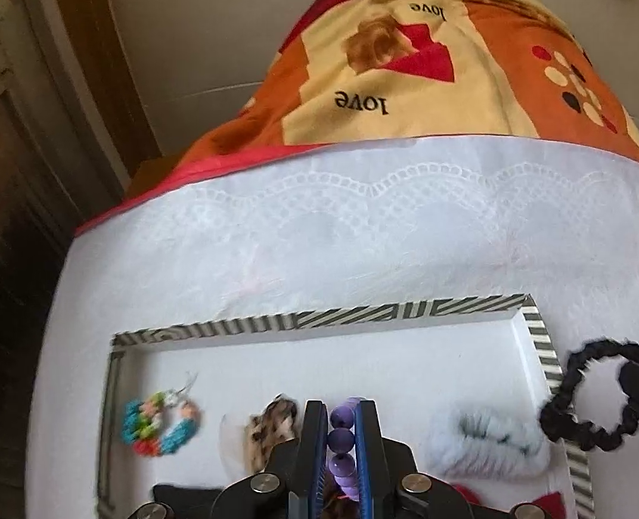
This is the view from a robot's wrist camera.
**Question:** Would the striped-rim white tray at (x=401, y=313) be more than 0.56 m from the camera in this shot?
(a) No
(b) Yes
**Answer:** a

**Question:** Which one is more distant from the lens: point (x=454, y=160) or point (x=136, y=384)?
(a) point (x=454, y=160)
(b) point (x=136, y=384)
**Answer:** a

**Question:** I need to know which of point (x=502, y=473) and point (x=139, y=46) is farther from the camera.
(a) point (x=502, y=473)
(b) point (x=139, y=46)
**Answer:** b

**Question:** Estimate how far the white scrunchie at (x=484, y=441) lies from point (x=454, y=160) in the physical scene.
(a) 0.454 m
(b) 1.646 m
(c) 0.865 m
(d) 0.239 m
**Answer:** d

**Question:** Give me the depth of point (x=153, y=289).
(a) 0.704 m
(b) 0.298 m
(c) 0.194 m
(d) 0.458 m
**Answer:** b

